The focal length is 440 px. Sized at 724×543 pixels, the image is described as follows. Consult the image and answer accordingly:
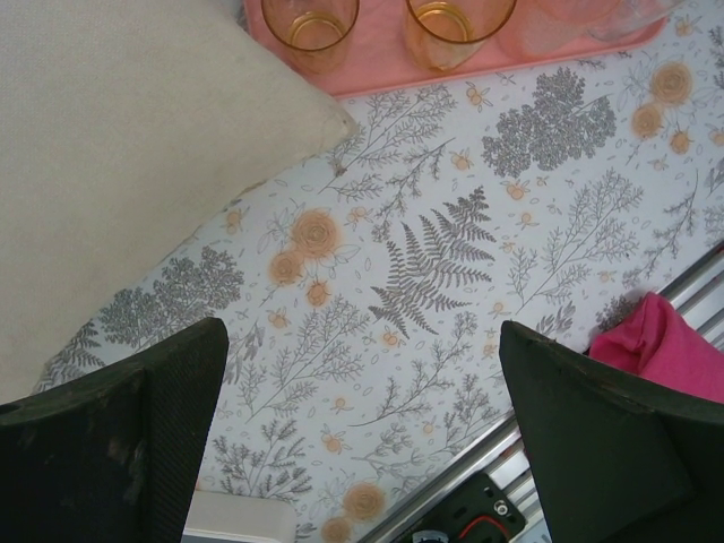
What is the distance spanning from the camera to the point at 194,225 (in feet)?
1.102

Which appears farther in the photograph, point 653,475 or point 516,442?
point 516,442

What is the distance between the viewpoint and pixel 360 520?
1.432ft

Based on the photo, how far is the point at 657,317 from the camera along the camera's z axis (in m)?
0.395

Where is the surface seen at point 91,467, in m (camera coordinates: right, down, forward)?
(-0.045, 0.033, 0.074)

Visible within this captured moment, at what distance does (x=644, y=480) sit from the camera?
0.072 metres

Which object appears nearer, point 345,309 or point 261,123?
point 261,123

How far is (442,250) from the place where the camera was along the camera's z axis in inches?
16.60

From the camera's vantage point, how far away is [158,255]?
0.333 metres

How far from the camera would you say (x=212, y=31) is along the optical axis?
0.954 ft

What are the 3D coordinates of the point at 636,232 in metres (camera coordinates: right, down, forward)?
(0.269, -0.038, 0.423)

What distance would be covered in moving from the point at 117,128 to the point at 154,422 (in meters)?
0.246

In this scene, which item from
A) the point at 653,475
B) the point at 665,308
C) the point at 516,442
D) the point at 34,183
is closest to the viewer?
the point at 653,475

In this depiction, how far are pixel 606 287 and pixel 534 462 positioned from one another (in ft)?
1.200

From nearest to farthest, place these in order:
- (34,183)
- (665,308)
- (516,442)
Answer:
(34,183)
(665,308)
(516,442)

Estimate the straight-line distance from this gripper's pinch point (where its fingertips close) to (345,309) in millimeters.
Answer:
275

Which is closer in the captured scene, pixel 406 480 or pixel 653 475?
pixel 653 475

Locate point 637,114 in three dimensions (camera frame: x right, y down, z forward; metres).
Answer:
(0.266, -0.150, 0.417)

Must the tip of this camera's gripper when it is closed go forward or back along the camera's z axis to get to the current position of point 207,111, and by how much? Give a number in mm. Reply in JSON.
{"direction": "forward", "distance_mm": 146}

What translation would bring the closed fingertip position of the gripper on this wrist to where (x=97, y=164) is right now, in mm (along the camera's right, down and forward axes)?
(-168, -88, 132)

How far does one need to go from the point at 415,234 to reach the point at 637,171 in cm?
22.1

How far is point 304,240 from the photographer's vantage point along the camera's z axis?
41.9 cm

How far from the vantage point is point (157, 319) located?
0.422m

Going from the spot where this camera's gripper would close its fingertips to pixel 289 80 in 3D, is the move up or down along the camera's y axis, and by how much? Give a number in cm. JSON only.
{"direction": "up", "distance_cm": 15.5}

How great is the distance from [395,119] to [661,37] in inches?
10.33

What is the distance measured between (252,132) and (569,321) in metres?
0.336

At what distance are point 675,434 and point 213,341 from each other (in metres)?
0.114
